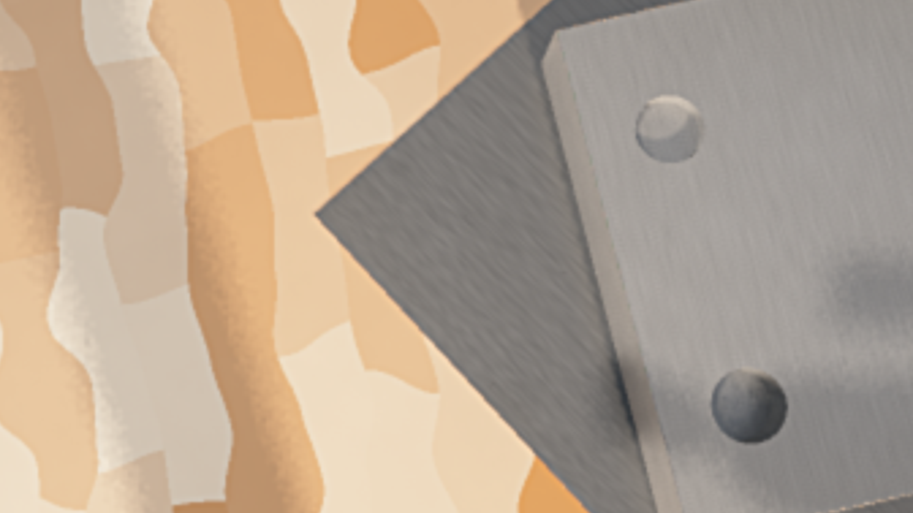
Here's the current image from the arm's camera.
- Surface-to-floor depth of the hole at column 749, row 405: 1.7 centimetres
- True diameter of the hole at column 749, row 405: 2.9 centimetres
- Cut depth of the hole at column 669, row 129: 0.8 centimetres
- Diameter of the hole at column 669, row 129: 2.7 centimetres
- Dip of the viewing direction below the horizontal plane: 82°
